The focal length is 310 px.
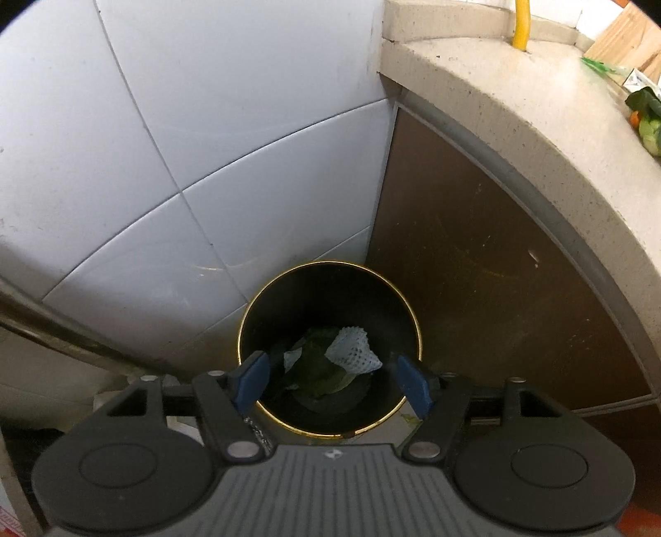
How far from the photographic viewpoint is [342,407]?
20.72 inches

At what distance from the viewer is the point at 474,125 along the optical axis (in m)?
0.189

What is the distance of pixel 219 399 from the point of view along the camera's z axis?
0.079 m

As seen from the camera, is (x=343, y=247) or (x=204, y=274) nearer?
(x=204, y=274)

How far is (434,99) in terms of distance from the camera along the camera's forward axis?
0.203 metres

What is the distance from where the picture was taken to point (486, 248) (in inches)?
11.15

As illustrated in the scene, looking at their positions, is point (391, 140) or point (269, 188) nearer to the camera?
point (269, 188)

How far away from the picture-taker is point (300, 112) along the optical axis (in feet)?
0.744

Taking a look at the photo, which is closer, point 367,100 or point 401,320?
point 367,100

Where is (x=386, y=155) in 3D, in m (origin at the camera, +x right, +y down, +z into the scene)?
(0.065, -0.156, 0.343)

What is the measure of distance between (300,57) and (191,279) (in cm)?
24.4

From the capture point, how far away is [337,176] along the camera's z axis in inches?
12.97

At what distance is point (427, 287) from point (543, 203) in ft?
0.845

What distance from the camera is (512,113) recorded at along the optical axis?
15.5 cm

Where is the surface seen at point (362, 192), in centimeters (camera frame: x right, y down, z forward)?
(3.9, -12.0, 38.4)

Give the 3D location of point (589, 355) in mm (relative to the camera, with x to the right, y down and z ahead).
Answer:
(242, 66, 208)

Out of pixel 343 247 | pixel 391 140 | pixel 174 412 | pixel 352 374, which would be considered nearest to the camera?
pixel 174 412

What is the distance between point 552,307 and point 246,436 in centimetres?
28.4

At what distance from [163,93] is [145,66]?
0.025m

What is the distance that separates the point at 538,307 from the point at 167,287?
0.380 meters

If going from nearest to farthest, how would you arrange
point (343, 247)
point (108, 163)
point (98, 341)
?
point (108, 163), point (98, 341), point (343, 247)

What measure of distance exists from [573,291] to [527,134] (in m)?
0.137

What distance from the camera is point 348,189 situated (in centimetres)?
36.3
